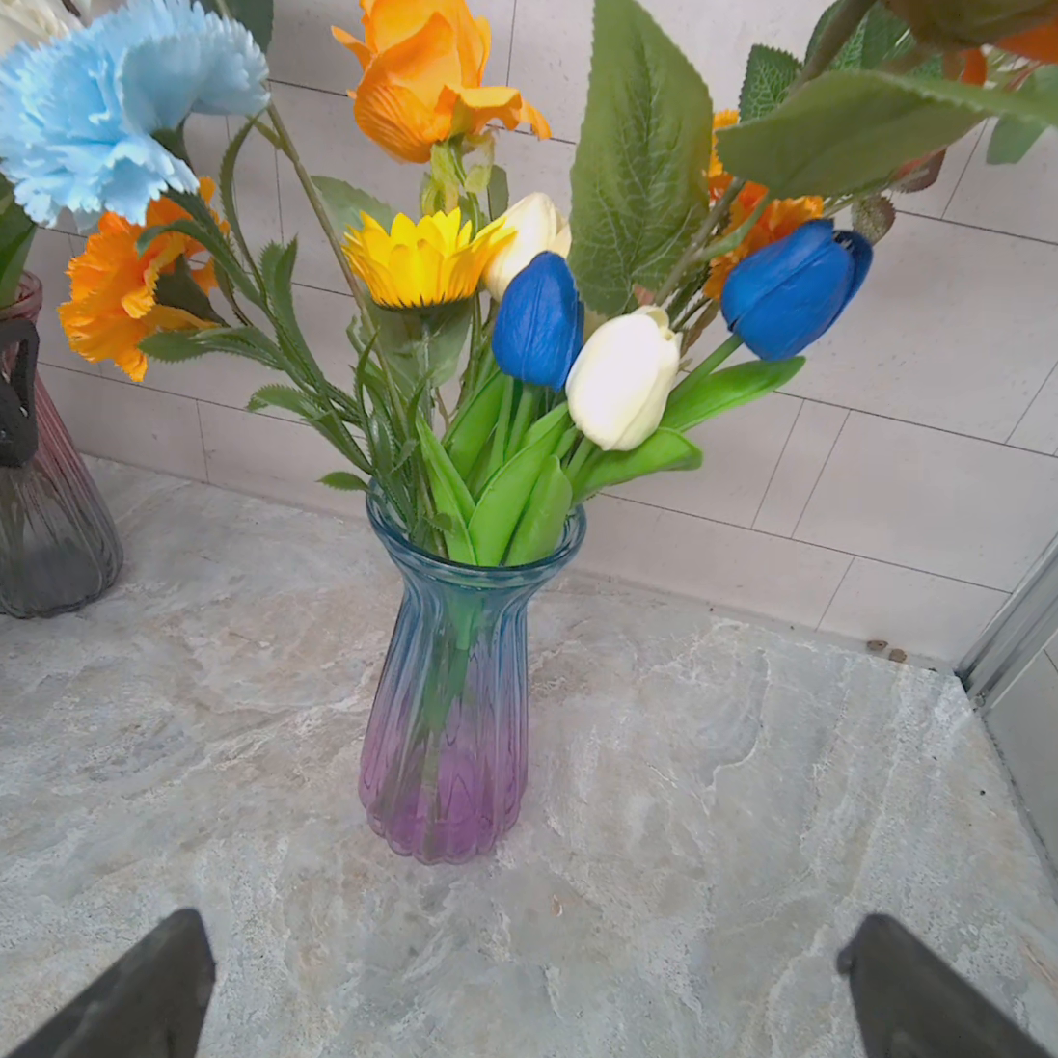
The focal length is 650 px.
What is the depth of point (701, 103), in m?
0.205
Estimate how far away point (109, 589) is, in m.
0.525
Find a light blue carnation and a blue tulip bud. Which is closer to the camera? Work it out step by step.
Light blue carnation: at (158, 64), depth ≈ 16.3 cm
Blue tulip bud: at (788, 292), depth ≈ 19.9 cm
Depths: 16.3 < 19.9
Closer to the camera: light blue carnation
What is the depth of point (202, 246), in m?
0.225
